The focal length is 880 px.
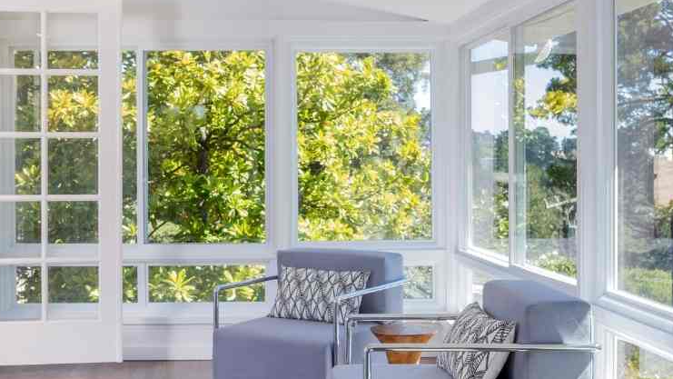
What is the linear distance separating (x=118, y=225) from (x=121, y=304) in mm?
456

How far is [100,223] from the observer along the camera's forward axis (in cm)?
496

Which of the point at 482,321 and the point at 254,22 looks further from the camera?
the point at 254,22

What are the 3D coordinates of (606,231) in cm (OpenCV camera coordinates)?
(106, 17, 358)

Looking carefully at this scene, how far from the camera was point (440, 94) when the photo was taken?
230 inches

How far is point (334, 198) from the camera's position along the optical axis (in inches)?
230

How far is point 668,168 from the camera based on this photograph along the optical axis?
3.14 m

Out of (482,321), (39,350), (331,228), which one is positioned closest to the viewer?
(482,321)

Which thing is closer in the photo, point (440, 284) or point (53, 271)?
point (53, 271)

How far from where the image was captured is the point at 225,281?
5764mm

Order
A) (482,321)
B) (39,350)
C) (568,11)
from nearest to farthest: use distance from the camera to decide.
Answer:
1. (482,321)
2. (568,11)
3. (39,350)

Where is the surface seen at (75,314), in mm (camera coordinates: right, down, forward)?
(-1517, 724, 4988)

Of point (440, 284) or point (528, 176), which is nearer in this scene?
point (528, 176)

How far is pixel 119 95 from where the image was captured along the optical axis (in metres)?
5.00

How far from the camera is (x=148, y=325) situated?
560 centimetres

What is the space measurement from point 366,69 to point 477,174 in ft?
3.50

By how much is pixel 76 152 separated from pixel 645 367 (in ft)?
10.6

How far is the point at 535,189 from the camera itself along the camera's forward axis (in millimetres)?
4421

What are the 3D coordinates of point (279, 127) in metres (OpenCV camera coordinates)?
(-0.38, -0.41, 5.75)

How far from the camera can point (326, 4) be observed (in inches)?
226

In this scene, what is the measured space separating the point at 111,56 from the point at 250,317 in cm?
194

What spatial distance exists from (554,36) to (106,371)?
3194 millimetres

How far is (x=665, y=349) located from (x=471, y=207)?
2.49 metres
